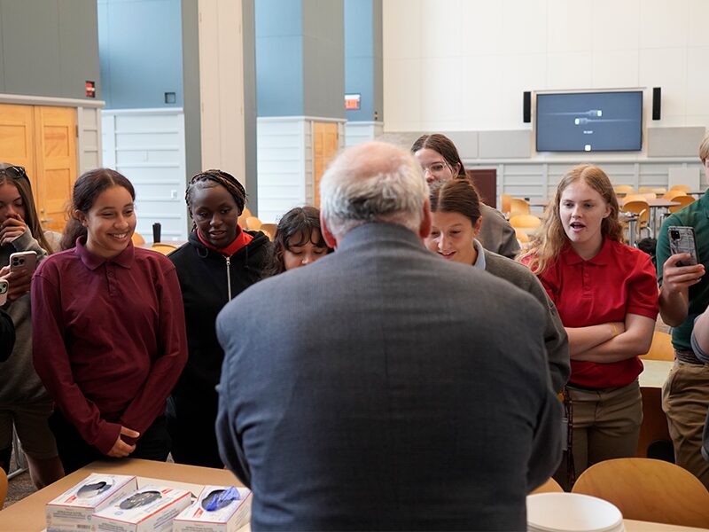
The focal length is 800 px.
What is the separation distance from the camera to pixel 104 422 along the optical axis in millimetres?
2605

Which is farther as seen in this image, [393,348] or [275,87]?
[275,87]

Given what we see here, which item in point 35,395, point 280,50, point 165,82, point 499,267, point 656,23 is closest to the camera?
point 499,267

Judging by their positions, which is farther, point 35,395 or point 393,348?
point 35,395

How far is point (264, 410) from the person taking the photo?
4.22ft

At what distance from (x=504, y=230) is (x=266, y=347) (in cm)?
225

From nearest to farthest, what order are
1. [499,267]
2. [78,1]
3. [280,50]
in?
[499,267] < [78,1] < [280,50]

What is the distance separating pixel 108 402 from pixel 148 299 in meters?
0.37

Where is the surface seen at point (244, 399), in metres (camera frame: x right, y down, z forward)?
(-0.18, 0.22, 1.32)

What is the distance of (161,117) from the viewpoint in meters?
10.9

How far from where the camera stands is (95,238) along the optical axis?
2744 mm

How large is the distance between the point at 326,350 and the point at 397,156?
36 cm

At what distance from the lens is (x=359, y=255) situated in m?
1.29

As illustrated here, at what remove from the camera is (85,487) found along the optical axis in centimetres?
215

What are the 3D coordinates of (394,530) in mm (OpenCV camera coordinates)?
(61, 402, 1224)

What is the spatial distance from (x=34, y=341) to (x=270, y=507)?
1.65 meters

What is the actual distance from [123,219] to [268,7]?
458 inches

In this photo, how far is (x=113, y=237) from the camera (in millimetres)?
2746

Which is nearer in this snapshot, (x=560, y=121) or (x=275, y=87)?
(x=275, y=87)

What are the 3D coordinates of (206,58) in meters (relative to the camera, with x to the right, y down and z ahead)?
(-2.07, -2.88, 11.20)

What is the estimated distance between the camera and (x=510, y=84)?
17.1 meters

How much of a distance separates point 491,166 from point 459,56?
2500 mm

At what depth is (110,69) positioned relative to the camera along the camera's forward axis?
11.0 meters
